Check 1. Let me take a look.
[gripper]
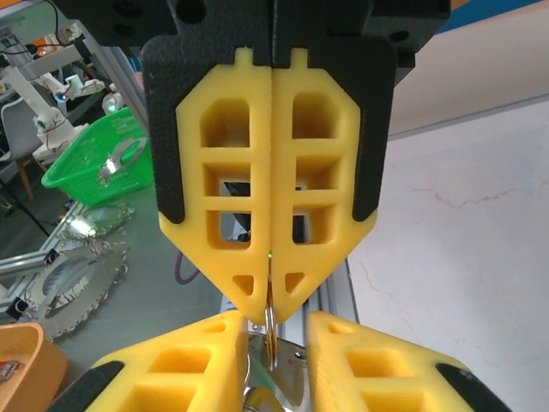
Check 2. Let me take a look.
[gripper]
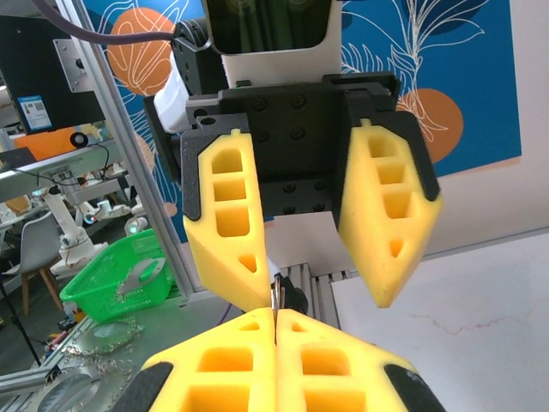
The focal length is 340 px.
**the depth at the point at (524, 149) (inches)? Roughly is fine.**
Approx. 27 in.

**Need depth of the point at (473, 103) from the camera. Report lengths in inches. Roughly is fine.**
Approx. 26 in.

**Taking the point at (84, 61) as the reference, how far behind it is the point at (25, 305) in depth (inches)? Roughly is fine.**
Approx. 103 in.

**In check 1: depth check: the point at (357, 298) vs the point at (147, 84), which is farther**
The point at (357, 298).

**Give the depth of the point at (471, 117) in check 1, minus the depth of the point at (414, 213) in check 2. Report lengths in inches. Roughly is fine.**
19 in.

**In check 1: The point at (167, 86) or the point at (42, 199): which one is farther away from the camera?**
The point at (42, 199).

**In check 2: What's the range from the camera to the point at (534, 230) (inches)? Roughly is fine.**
Approx. 29 in.

